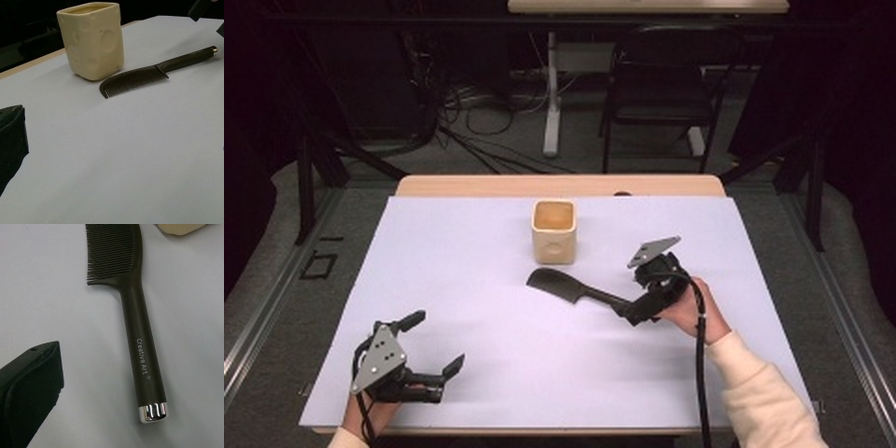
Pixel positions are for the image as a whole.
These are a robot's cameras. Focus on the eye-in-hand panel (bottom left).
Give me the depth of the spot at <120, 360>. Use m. roughly 0.154 metres
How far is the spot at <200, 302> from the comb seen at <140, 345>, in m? roughly 0.071 metres
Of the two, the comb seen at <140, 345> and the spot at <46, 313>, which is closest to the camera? the comb seen at <140, 345>
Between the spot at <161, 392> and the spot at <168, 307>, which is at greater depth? the spot at <168, 307>
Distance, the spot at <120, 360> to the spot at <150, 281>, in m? roughly 0.076 metres
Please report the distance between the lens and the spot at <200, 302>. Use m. roughly 0.165 metres
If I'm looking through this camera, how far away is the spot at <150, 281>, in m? roughly 0.177 metres
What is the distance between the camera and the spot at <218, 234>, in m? roughly 0.189 metres
